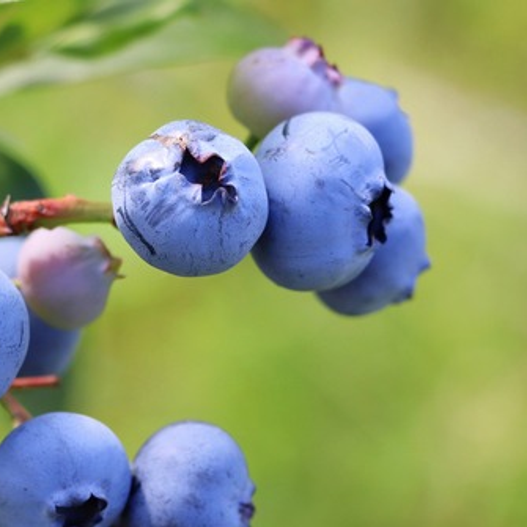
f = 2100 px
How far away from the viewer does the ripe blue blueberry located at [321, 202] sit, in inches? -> Depth: 7.2 in.
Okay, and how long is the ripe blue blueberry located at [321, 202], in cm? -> I'd guess 1.6 cm.
